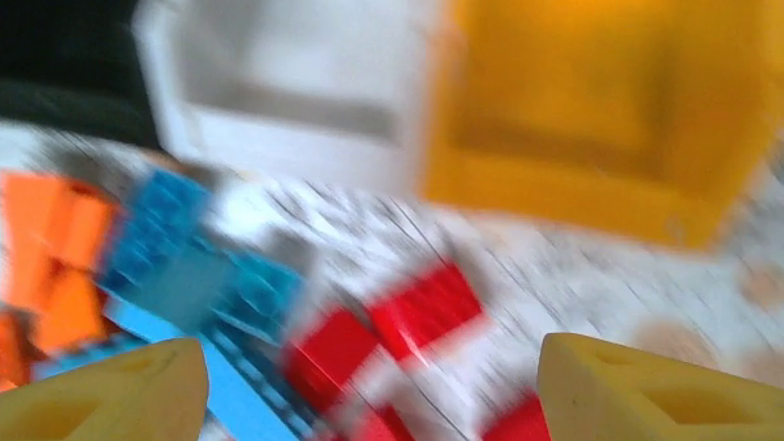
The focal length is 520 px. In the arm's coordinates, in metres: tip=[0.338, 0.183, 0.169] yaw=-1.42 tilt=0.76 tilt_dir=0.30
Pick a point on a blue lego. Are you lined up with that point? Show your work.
Blue lego: pixel (252, 402)
Where the gripper would land if it went straight down: (416, 340)
Gap right in the image ≈ -0.068 m
Gap up in the image ≈ -0.022 m
Image right, in the arm's axes = (cos(yaw), sin(yaw)) = (cos(-1.42), sin(-1.42)) = (0.150, -0.989)
Image up, in the arm's axes = (-sin(yaw), cos(yaw)) = (0.989, 0.150)
Move = gap right × image right + gap up × image up = -0.068 × (0.150, -0.989) + (-0.022) × (0.989, 0.150) = (-0.032, 0.064) m
New position = tip + move = (0.338, 0.183) + (-0.032, 0.064) = (0.306, 0.247) m
Distance to move = √((-0.032)² + 0.064²) = 0.072 m
Lined up (within 0.02 m)? 0.072 ≥ 0.02, so no
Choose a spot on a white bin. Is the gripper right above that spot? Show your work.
White bin: pixel (287, 9)
Where the gripper would land if it went straight down: (416, 340)
Gap right in the image ≈ -0.065 m
Gap up in the image ≈ 0.180 m
Image right, in the arm's axes = (cos(yaw), sin(yaw)) = (cos(-1.42), sin(-1.42)) = (0.150, -0.989)
Image up, in the arm's axes = (-sin(yaw), cos(yaw)) = (0.989, 0.150)
Move = gap right × image right + gap up × image up = -0.065 × (0.150, -0.989) + 0.180 × (0.989, 0.150) = (0.168, 0.091) m
New position = tip + move = (0.338, 0.183) + (0.168, 0.091) = (0.506, 0.274) m
Distance to move = √(0.168² + 0.091²) = 0.191 m
Lined up (within 0.02 m)? 0.191 ≥ 0.02, so no
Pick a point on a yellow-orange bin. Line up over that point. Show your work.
Yellow-orange bin: pixel (609, 49)
Where the gripper would land if it went straight down: (416, 340)
Gap right in the image ≈ 0.104 m
Gap up in the image ≈ 0.138 m
Image right, in the arm's axes = (cos(yaw), sin(yaw)) = (cos(-1.42), sin(-1.42)) = (0.150, -0.989)
Image up, in the arm's axes = (-sin(yaw), cos(yaw)) = (0.989, 0.150)
Move = gap right × image right + gap up × image up = 0.104 × (0.150, -0.989) + 0.138 × (0.989, 0.150) = (0.152, -0.082) m
New position = tip + move = (0.338, 0.183) + (0.152, -0.082) = (0.490, 0.101) m
Distance to move = √(0.152² + (-0.082)²) = 0.173 m
Lined up before moving (within 0.02 m)? 0.173 ≥ 0.02, so no
